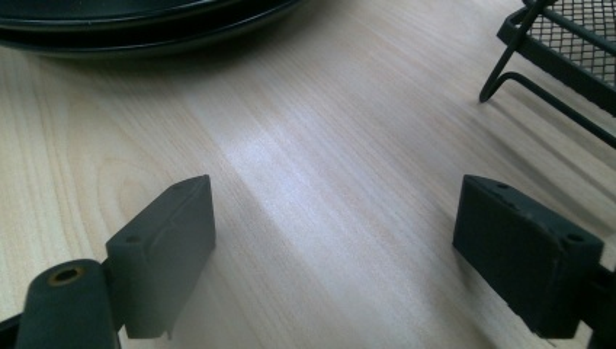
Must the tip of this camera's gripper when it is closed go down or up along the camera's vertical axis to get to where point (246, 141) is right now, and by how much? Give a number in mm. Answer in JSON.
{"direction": "up", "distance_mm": 19}

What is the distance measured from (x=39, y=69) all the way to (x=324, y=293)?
0.517 feet

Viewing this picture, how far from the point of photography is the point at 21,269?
0.098 metres

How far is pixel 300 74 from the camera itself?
138mm

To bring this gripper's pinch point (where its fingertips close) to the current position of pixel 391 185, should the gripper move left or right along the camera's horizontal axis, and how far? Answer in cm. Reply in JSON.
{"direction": "right", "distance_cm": 2.1}

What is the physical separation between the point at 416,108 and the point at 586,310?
0.285ft

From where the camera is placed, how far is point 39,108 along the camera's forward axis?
5.11 inches

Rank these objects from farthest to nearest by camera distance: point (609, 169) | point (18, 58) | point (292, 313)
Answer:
1. point (18, 58)
2. point (609, 169)
3. point (292, 313)

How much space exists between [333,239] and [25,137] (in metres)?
0.126

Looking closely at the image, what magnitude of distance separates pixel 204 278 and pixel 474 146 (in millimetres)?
106

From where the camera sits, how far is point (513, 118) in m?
0.125

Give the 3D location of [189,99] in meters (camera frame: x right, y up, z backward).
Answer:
(-0.049, 0.031, -0.131)

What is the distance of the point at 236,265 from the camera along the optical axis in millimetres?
98

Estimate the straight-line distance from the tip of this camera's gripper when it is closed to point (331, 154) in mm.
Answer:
14

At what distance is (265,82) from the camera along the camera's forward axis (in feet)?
0.445

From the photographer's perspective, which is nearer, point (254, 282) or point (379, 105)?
point (254, 282)

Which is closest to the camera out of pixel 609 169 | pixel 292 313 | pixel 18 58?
pixel 292 313

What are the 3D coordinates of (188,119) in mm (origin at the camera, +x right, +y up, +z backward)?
(-48, 21, -126)

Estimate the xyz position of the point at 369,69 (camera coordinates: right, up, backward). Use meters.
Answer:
(0.027, 0.046, -0.139)

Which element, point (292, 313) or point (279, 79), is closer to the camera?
point (292, 313)

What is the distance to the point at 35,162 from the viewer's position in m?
0.117

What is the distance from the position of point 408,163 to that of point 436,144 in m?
0.014

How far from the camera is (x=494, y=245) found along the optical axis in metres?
0.074

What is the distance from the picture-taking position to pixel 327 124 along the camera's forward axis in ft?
0.407

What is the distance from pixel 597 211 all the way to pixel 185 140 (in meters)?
0.148

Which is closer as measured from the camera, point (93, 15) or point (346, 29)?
point (93, 15)

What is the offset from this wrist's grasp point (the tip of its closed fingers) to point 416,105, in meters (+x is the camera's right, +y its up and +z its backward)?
(0.036, 0.034, -0.016)
